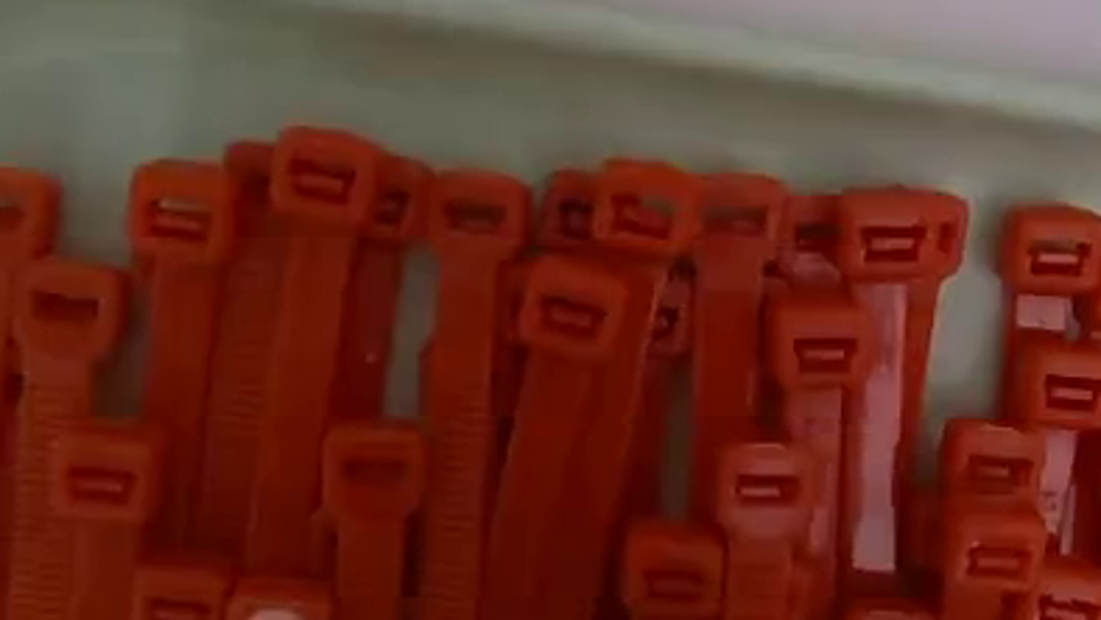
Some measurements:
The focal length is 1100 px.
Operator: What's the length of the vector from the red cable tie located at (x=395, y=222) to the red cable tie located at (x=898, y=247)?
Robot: about 48 millimetres
